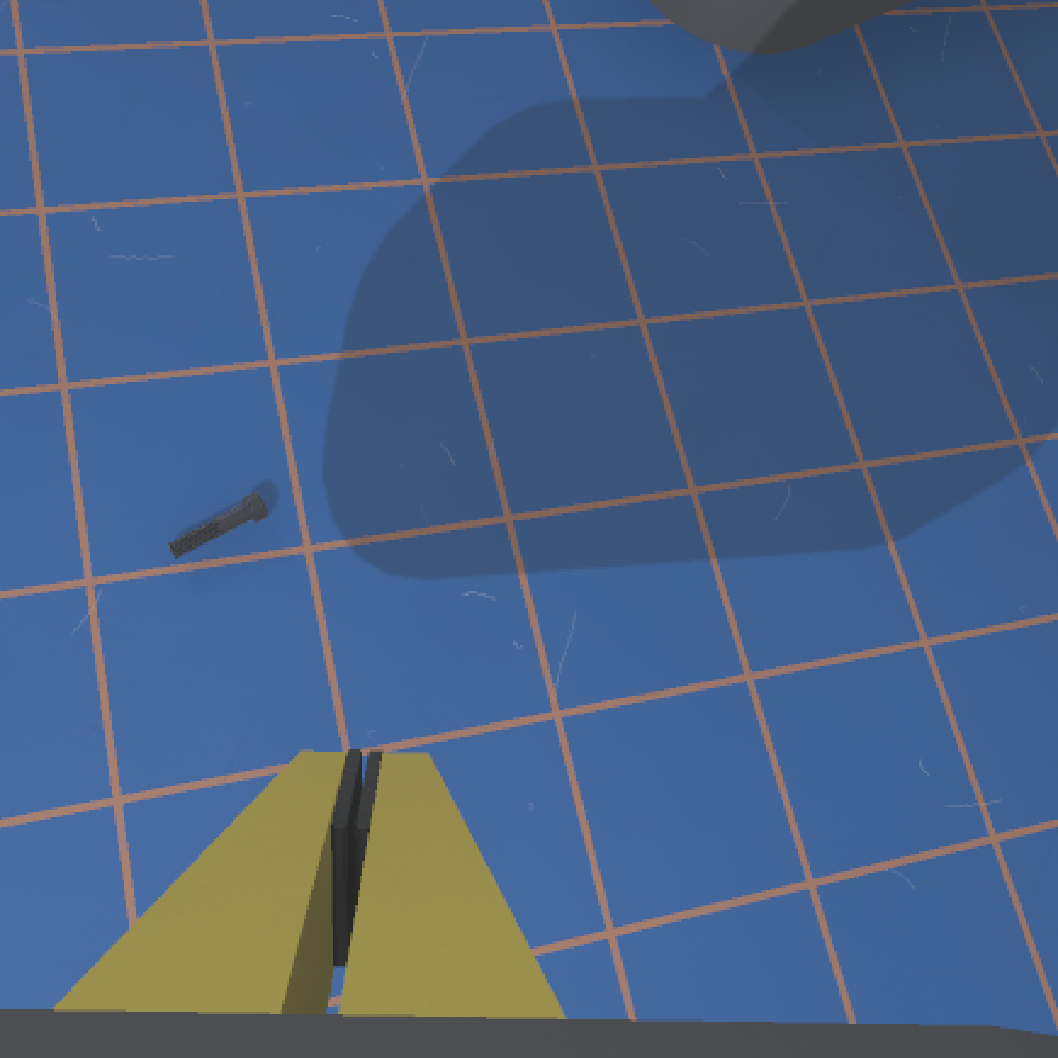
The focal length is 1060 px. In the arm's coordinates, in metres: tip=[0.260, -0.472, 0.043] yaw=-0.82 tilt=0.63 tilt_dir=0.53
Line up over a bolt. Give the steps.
Bolt: pixel (220, 526)
Spot straight below the gripper: (329, 858)
Offset right in the image ≈ -0.027 m
Offset up in the image ≈ 0.068 m
Image right, in the arm's axes = (cos(yaw), sin(yaw)) = (cos(-0.82), sin(-0.82)) = (0.682, -0.731)
Image up, in the arm's axes = (-sin(yaw), cos(yaw)) = (0.731, 0.682)
Move = offset right · image right + offset up · image up = -0.027 · (0.682, -0.731) + 0.068 · (0.731, 0.682) = (0.031, 0.066) m
New position = tip + move = (0.260, -0.472) + (0.031, 0.066) = (0.291, -0.406) m
Length of the move = √(0.031² + 0.066²) = 0.073 m
Lined up before moving (within 0.02 m)? 0.073 ≥ 0.02, so no
